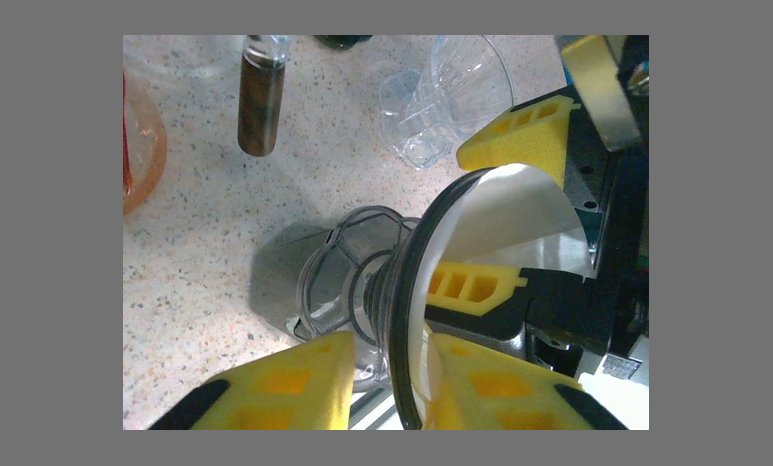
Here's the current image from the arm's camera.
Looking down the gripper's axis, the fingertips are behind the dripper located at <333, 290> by 2.1 inches.
